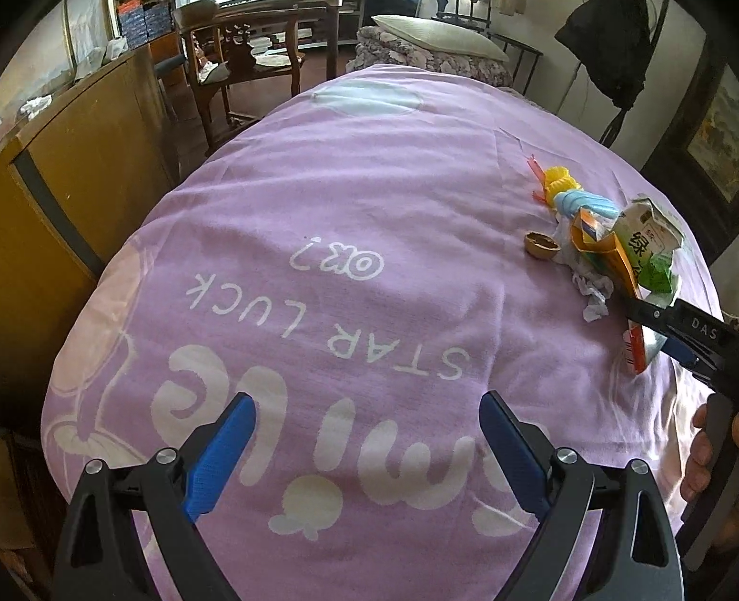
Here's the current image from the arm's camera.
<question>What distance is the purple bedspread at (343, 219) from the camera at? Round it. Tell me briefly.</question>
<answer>Maybe 21 centimetres.</answer>
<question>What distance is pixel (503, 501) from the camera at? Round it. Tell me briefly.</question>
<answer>Maybe 13 centimetres.</answer>
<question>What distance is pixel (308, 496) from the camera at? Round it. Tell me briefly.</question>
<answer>Maybe 12 centimetres.</answer>
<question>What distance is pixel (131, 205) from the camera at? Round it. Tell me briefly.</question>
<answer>Maybe 36 centimetres.</answer>
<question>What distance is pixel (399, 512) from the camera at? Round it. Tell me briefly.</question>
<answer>Maybe 12 centimetres.</answer>
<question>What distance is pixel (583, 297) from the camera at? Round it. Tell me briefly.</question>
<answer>Maybe 20 centimetres.</answer>
